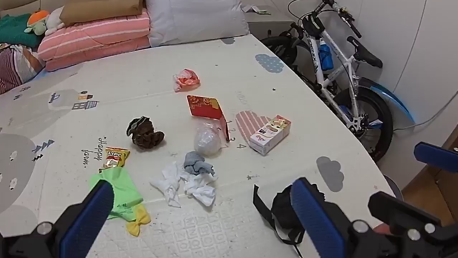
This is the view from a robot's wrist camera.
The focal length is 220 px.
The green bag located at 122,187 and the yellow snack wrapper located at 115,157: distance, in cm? About 8.1 centimetres
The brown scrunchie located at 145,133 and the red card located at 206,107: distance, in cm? About 18.0 centimetres
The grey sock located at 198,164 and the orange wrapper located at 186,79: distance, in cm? About 33.6 centimetres
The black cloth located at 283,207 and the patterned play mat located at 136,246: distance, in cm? About 30.4 centimetres
